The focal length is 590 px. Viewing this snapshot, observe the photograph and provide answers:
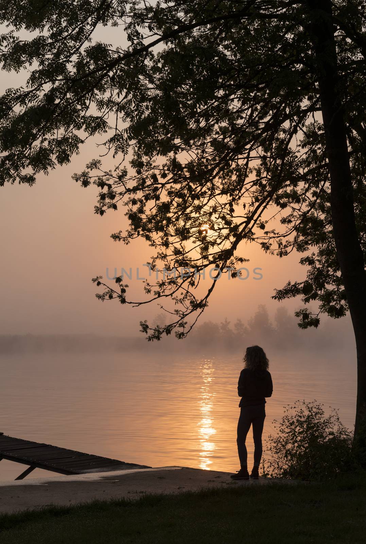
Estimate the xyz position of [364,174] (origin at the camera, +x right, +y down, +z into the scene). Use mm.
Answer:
(5273, -2829, 17031)

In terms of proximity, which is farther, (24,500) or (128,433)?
(128,433)

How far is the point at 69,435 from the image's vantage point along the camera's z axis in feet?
106

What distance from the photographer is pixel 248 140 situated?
14281 mm

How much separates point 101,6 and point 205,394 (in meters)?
48.0

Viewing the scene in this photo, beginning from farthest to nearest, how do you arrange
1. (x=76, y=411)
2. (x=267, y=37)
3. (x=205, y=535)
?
(x=76, y=411) → (x=267, y=37) → (x=205, y=535)

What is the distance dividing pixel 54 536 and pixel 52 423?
3102cm

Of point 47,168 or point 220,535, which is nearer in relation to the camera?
point 220,535

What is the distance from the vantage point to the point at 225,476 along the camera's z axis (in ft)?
34.6

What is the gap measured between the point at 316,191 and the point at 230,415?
2599cm

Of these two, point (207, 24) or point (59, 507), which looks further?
point (207, 24)

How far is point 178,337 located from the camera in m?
13.9

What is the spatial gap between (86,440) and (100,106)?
21.9 m

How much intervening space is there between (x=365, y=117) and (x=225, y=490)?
26.5 ft

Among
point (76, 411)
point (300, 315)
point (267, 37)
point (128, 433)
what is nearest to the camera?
point (267, 37)

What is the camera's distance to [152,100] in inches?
496

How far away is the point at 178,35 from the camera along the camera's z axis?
12656 mm

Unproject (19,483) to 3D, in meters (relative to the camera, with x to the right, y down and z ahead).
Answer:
(-2.85, 3.70, 10.24)

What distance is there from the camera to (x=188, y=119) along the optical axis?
13.2 m

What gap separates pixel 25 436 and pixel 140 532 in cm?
2594

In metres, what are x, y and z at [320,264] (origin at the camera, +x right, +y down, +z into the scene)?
(4.25, -0.24, 18.14)

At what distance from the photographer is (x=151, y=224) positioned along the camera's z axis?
15.4 metres

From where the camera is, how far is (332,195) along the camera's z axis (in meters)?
13.1
